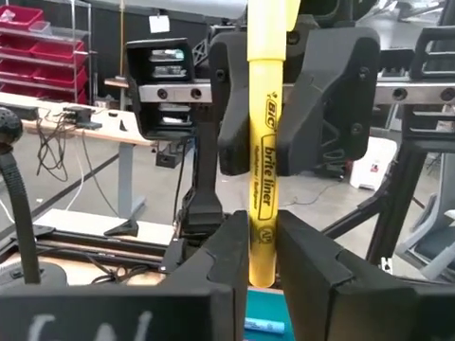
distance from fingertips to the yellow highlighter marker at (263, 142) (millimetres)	35
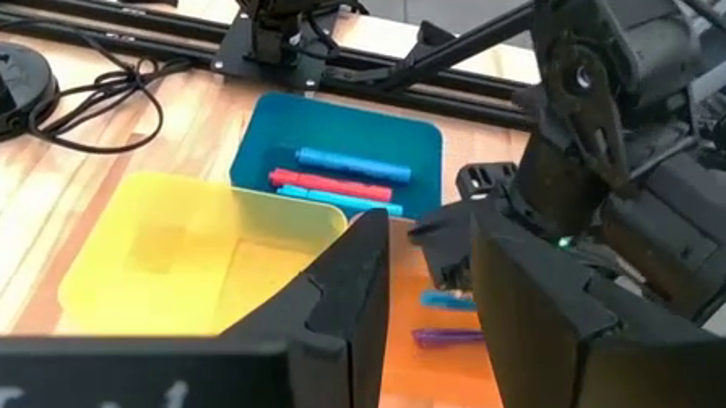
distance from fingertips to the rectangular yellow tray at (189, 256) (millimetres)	399
